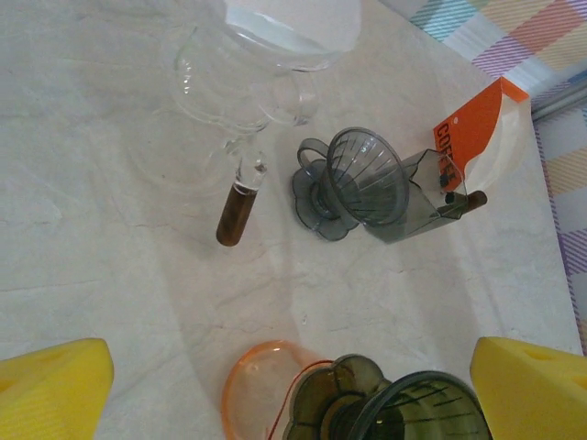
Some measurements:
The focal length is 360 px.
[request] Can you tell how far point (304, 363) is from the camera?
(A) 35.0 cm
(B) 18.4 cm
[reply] A
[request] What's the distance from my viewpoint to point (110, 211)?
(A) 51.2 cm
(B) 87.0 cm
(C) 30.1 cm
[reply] C
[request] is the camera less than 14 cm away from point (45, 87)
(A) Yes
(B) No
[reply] B
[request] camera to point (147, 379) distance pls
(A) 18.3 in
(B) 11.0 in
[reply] B
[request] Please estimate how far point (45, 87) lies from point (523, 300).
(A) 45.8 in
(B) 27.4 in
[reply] B
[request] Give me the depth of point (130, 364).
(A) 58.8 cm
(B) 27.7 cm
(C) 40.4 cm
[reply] B
